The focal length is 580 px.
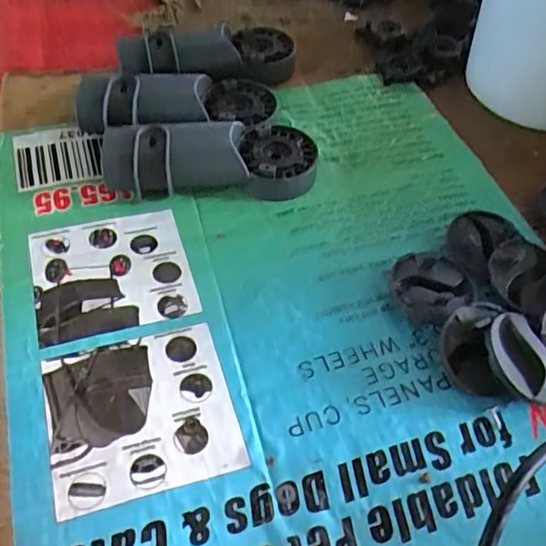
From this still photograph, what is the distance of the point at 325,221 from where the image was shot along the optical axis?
43.7 centimetres

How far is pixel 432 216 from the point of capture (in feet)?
1.46

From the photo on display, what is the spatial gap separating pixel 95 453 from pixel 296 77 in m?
0.42

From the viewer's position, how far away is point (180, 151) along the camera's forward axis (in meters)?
0.45

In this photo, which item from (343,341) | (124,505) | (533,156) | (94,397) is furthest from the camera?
(533,156)

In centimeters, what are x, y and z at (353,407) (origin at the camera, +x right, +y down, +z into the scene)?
(4.9, 8.1, 34.6)

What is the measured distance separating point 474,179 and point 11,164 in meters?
0.40

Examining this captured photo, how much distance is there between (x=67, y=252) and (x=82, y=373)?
10.0 centimetres

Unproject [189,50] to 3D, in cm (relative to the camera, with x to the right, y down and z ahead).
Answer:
(-7.6, -20.3, 52.5)

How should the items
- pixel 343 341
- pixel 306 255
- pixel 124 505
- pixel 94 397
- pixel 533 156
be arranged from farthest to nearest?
1. pixel 533 156
2. pixel 306 255
3. pixel 343 341
4. pixel 94 397
5. pixel 124 505

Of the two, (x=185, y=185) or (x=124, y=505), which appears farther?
(x=185, y=185)

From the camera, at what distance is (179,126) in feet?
1.48

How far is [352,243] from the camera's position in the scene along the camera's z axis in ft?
1.40

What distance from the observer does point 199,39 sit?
55.5 cm

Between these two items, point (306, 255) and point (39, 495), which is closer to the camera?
point (39, 495)

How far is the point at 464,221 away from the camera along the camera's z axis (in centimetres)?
42.4

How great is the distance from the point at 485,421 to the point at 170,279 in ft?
0.73

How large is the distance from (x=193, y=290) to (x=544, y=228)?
0.889ft

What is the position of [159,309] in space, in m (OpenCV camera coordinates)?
(-0.076, 0.024, 0.385)

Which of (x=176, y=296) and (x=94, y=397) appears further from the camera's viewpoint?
(x=176, y=296)

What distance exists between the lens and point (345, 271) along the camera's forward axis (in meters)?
0.41

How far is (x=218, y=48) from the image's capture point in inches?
21.34

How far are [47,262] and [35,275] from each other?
15 millimetres
